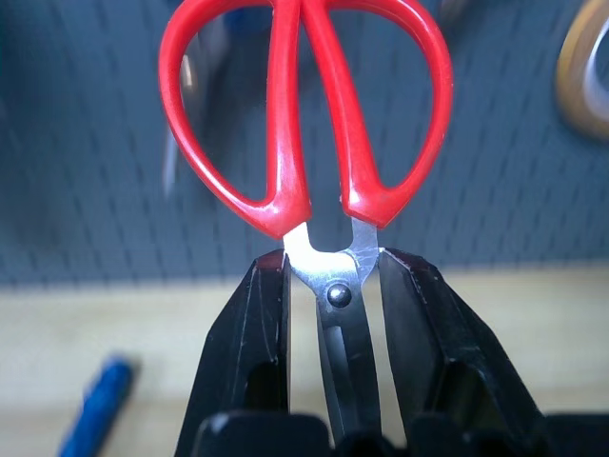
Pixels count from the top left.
The camera's distance to pixel <234, 161> is greater than its distance to pixel <357, 250> by 0.154 metres.
Of pixel <551, 145> and pixel <525, 45>, the camera is farther from pixel <551, 145>.
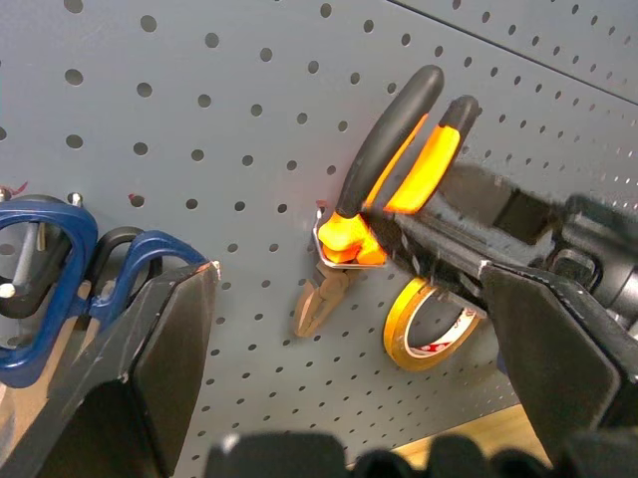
The camera's distance to pixel <517, 98> is greater than its distance to pixel <621, 421> by 0.197 metres.
Of pixel <62, 403> and pixel <156, 209>, the camera is farther from pixel <156, 209>.
